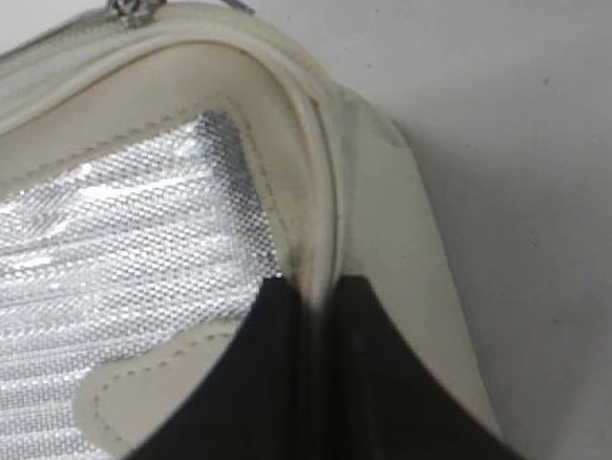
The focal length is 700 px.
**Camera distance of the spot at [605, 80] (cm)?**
22.9cm.

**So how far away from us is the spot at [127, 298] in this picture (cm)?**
15.6cm.

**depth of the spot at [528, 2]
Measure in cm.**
23.6cm.

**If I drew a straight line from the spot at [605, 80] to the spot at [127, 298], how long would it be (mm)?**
170mm.

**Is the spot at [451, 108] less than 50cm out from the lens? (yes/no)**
Yes.

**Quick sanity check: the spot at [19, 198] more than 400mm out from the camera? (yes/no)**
No.

